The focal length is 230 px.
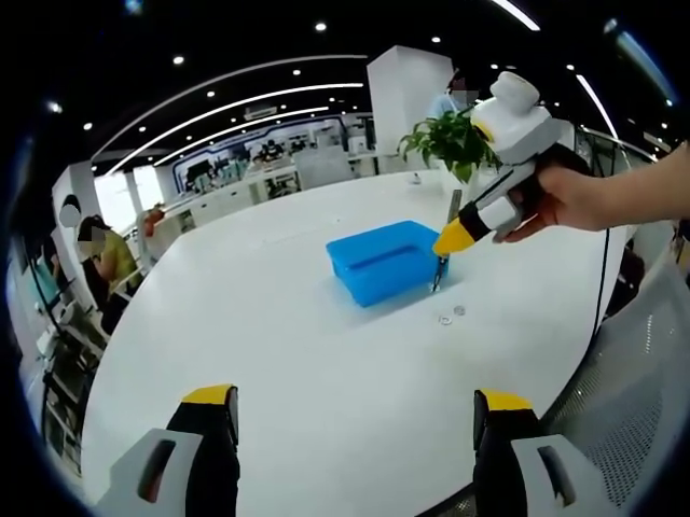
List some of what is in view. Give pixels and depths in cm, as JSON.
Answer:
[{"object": "tweezers", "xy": [440, 270], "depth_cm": 23.9}, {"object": "washers", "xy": [447, 319], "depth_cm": 26.4}, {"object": "plant", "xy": [453, 140], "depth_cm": 55.5}, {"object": "container", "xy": [383, 260], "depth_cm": 38.3}]

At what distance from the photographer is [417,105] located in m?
2.286

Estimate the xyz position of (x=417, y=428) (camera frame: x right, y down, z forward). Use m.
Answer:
(0.052, 0.129, 0.162)

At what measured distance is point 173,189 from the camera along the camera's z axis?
4.012 m

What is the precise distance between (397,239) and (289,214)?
45.9 centimetres

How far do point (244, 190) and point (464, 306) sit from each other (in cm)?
260.5

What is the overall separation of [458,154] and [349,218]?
15.87 inches

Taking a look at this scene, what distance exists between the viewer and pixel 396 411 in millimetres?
179

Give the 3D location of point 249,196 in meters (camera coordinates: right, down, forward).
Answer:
(-1.226, -0.941, 2.251)

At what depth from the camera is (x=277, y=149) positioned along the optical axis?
4448 millimetres

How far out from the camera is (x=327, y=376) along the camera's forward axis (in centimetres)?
22.1

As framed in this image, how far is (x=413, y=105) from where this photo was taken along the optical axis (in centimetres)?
227.5

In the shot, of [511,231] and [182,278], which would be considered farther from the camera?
[182,278]

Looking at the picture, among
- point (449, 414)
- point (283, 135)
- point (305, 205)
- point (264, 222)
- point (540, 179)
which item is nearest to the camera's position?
point (540, 179)

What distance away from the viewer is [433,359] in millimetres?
221

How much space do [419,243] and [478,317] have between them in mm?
182

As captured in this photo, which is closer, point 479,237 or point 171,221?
point 479,237

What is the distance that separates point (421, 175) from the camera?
3.570ft
